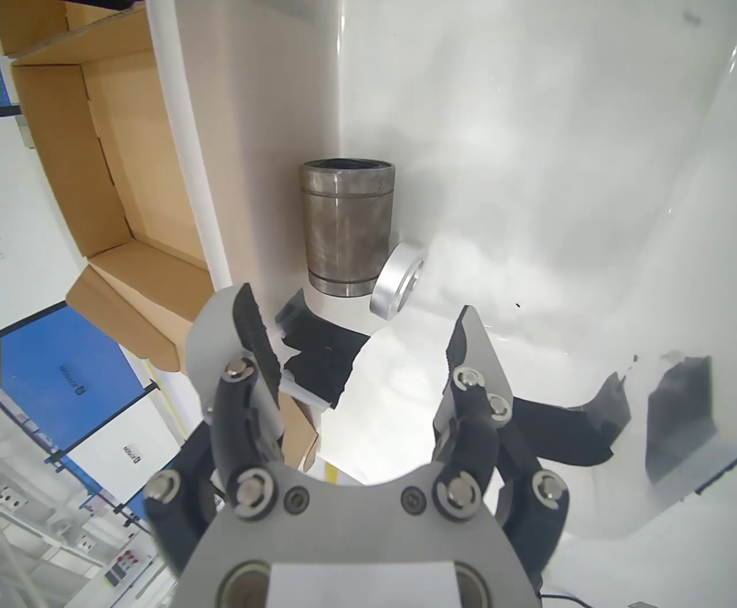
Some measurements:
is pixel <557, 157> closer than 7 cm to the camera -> no
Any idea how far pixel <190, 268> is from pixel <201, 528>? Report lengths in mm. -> 316 mm
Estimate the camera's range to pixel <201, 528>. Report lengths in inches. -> 2.5 in
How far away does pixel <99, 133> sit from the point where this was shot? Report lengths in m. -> 0.287 m
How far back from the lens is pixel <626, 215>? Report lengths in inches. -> 4.8 in
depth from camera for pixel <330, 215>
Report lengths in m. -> 0.139 m
